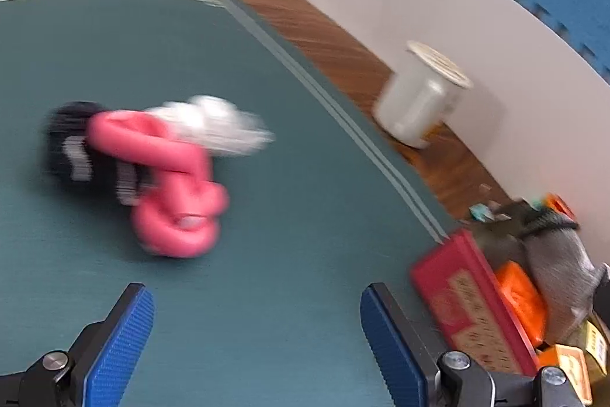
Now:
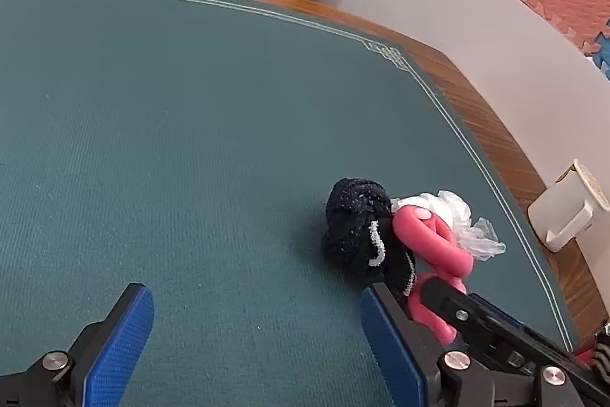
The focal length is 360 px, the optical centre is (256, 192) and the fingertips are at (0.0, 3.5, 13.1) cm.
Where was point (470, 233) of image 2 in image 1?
[225, 130]
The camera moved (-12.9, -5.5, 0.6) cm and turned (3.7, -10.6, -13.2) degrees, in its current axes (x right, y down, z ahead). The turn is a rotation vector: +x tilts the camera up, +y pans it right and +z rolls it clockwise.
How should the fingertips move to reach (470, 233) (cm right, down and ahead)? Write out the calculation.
Match in image 1: (225, 130)
Lens distortion: too large to triangulate
Depth ~ 23.5 cm
Right of the camera ~ 16.1 cm
Down from the camera ~ 3.0 cm
From the fingertips = (right, down, depth) - fingertips = (16.1, 3.0, 23.5) - (0.0, 3.5, 13.1) = (16.1, -0.5, 10.4) cm
Between the fingers? no
